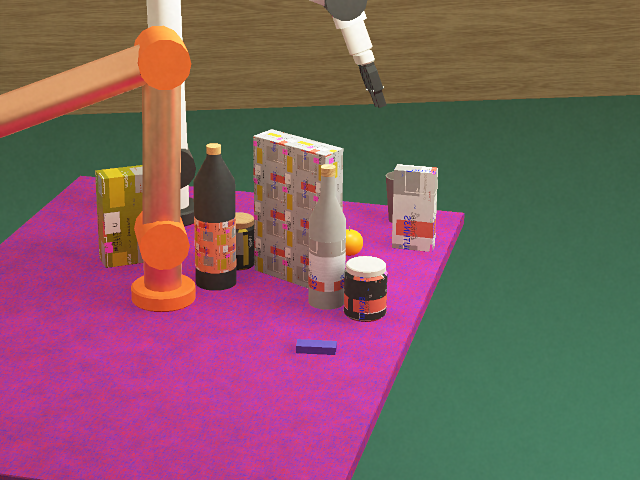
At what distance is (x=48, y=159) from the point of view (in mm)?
6193

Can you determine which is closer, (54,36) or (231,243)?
(231,243)

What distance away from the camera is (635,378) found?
4.456m

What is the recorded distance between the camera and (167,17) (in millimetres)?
3408

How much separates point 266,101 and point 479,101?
98.2 cm

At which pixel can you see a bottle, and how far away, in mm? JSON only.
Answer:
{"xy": [327, 246], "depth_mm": 3108}

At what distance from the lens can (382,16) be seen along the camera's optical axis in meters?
6.788

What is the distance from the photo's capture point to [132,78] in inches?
116.90

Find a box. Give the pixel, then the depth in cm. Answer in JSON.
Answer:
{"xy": [288, 200], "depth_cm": 321.9}

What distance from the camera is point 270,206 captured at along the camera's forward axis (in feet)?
10.691

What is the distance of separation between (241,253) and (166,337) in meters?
0.362

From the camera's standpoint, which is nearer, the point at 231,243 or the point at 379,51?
the point at 231,243

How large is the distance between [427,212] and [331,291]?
0.386 metres

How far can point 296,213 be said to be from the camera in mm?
3216

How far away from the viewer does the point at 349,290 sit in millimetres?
3091

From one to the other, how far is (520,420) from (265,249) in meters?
1.230

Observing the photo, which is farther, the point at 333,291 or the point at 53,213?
the point at 53,213

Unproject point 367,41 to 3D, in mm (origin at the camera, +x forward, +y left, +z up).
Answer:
(3589, -112, 468)

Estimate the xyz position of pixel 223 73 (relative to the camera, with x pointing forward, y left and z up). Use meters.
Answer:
(6.780, 0.430, 0.742)
